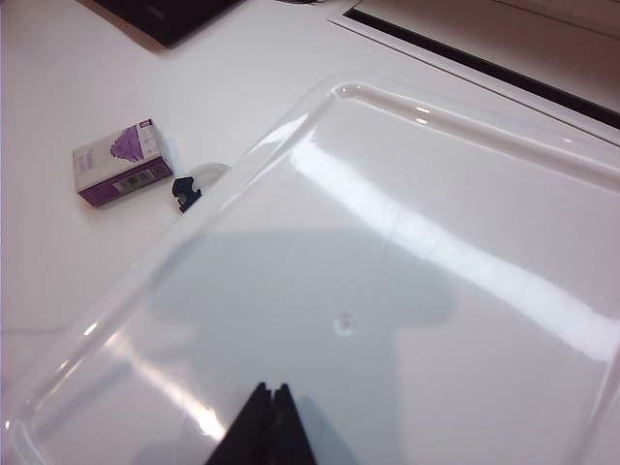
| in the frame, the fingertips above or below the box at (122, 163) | Below. |
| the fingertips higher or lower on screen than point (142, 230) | Lower. |
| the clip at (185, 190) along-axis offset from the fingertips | 9.7 inches. |
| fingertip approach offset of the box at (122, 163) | 10.7 inches. |
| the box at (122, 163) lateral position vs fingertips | 6.1 inches to the left. |
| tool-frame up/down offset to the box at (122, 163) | 2.3 inches down. |
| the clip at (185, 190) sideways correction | 3.8 inches to the left. |
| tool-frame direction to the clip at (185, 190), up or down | Down. |
